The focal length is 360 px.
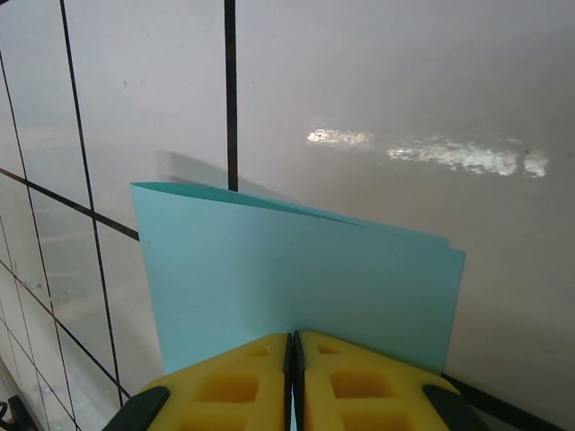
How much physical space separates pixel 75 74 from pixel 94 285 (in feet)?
0.342

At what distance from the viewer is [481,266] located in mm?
60

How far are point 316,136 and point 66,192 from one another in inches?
6.45

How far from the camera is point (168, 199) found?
103 mm

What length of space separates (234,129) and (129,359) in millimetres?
143

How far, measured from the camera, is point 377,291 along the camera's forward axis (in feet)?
0.243

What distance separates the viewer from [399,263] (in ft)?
0.229

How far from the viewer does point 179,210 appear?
10.4 cm

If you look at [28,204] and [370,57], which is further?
[28,204]

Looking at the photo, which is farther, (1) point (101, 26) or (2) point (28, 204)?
(2) point (28, 204)

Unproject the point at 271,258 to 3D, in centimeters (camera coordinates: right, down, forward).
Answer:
(-0.4, 1.0, 8.9)

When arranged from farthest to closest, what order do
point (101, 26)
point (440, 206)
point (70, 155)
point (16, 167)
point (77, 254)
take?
point (16, 167) > point (77, 254) > point (70, 155) > point (101, 26) > point (440, 206)

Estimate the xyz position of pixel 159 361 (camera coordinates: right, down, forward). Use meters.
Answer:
(-0.056, 0.062, 0.154)

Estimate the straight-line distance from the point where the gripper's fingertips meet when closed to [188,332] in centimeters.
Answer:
4.7

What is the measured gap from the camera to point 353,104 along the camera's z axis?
0.226ft

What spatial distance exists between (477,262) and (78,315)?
23.1 cm

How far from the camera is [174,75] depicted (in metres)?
0.103

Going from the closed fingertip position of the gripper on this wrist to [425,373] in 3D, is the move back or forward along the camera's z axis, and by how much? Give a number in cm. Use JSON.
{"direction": "back", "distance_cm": 2.6}

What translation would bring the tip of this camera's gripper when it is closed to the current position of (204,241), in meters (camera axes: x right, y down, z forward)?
(-0.026, -0.028, 0.009)

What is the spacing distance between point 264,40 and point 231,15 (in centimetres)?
1.3

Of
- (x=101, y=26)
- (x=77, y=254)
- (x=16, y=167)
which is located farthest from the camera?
(x=16, y=167)

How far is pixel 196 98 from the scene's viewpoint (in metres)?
0.099

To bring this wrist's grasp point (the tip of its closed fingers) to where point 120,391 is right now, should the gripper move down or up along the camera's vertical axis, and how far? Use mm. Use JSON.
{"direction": "down", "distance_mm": 63}

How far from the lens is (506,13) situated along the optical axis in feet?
0.165

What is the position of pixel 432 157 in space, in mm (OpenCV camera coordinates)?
(25, -11, 61)

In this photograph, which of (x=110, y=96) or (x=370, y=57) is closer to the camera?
(x=370, y=57)
